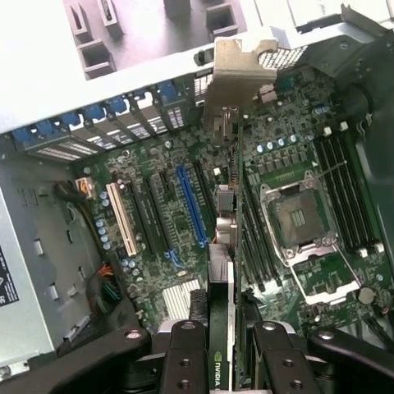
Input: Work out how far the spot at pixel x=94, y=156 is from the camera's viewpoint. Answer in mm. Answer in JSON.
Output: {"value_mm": 384}
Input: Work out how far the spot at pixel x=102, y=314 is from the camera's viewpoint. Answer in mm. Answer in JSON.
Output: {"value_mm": 308}
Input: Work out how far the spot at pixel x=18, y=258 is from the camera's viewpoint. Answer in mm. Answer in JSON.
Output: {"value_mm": 240}
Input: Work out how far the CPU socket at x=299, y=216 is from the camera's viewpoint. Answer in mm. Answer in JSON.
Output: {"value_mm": 378}
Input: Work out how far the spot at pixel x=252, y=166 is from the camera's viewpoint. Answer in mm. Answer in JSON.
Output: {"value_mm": 381}
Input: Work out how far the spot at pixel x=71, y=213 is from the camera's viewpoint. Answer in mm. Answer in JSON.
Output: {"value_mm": 348}
